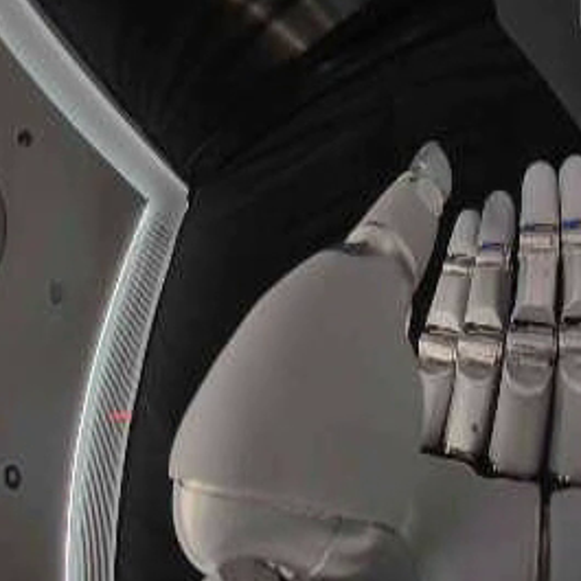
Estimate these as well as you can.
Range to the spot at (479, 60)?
That's 27.5in.

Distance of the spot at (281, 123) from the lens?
49.4in.

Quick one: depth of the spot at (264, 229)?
44.1in.

